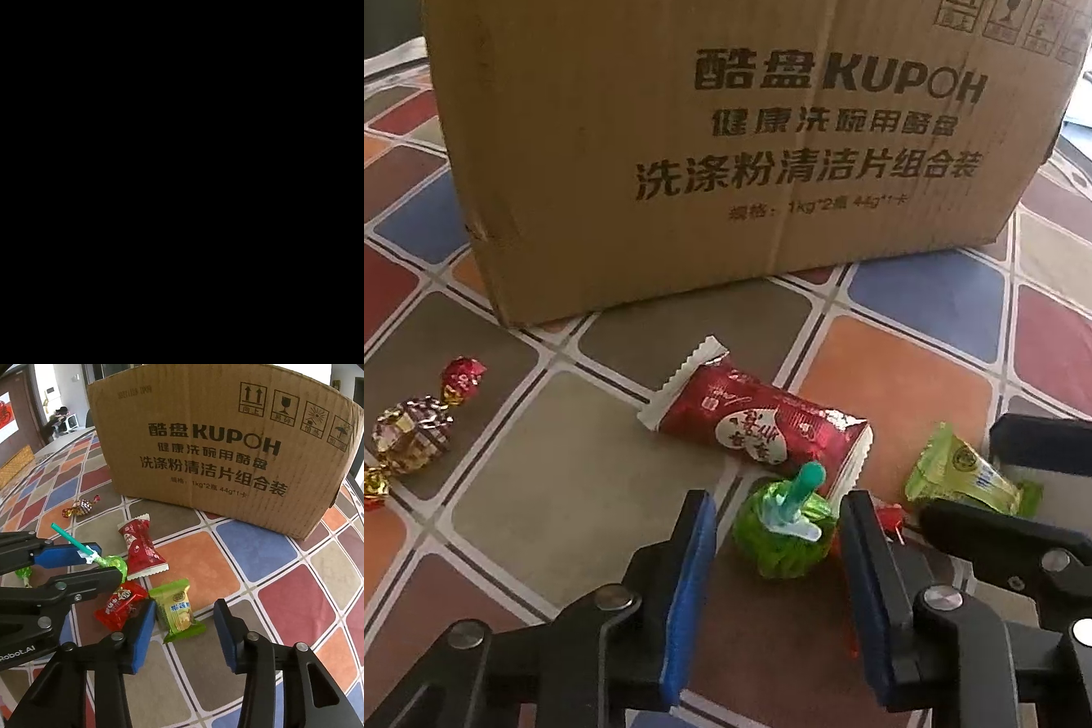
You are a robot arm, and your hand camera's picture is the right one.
**Give the 3D distance separating the green lollipop at (783, 533) and point (661, 300).
A: 16.7 centimetres
B: 10.5 centimetres
C: 26.7 centimetres**
B

**Next: point (865, 450) or the green lollipop at (783, 533), which is closer to the camera?
A: the green lollipop at (783, 533)
B: point (865, 450)**
A

**How far apart, point to point, are point (687, 77) and point (865, 450)?
A: 12.0 centimetres
B: 22.0 centimetres**
A

**How far is point (661, 300) from where the picture was taken?
A: 29.5 centimetres
B: 12.0 centimetres
C: 7.7 centimetres
D: 18.8 centimetres**
D

**Which is nearer to the camera, would you say: point (687, 77) or point (538, 38)?
A: point (687, 77)
B: point (538, 38)**
B

**Would you say point (917, 341) lies more than 27 centimetres from where the camera is?
A: Yes
B: No**
B

**the depth at point (649, 258)?
A: 33.4 centimetres
B: 16.5 centimetres**
B

**How far does the camera sit from point (1038, 503)?
A: 9.7 centimetres
B: 14.7 centimetres
C: 6.5 centimetres**
B

